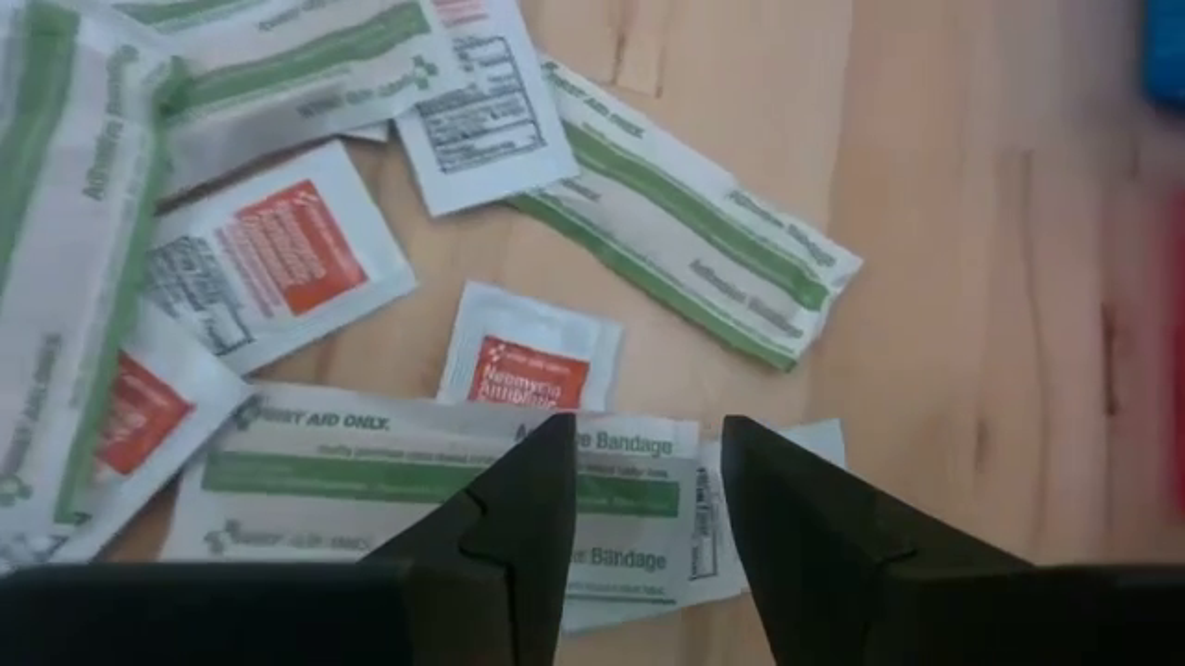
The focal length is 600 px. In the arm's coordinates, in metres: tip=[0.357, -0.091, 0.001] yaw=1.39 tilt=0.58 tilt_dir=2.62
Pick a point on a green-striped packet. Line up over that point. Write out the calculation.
Green-striped packet: pixel (726, 259)
Going straight down, the gripper lands at: (633, 436)
Gap right in the picture ≈ 0.021 m
Gap up in the picture ≈ 0.037 m
Picture right, in the arm's axes = (cos(yaw), sin(yaw)) = (cos(1.39), sin(1.39)) = (0.180, 0.984)
Picture up, in the arm's axes = (-sin(yaw), cos(yaw)) = (-0.984, 0.180)
Move = gap right × picture right + gap up × picture up = 0.021 × (0.180, 0.984) + 0.037 × (-0.984, 0.180) = (-0.033, 0.027) m
Goal = tip + move = (0.357, -0.091) + (-0.033, 0.027) = (0.324, -0.064) m
Distance to move = √((-0.033)² + 0.027²) = 0.043 m
Lined up before the move (within 0.02 m)? 0.043 ≥ 0.02, so no
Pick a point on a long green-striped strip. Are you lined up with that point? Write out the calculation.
Long green-striped strip: pixel (602, 158)
Going straight down, the gripper lands at: (633, 436)
Gap right in the picture ≈ -0.008 m
Gap up in the picture ≈ 0.059 m
Picture right, in the arm's axes = (cos(yaw), sin(yaw)) = (cos(1.39), sin(1.39)) = (0.180, 0.984)
Picture up, in the arm's axes = (-sin(yaw), cos(yaw)) = (-0.984, 0.180)
Move = gap right × picture right + gap up × picture up = -0.008 × (0.180, 0.984) + 0.059 × (-0.984, 0.180) = (-0.059, 0.003) m
Goal = tip + move = (0.357, -0.091) + (-0.059, 0.003) = (0.298, -0.088) m
Distance to move = √((-0.059)² + 0.003²) = 0.059 m
Lined up (within 0.02 m)? 0.059 ≥ 0.02, so no
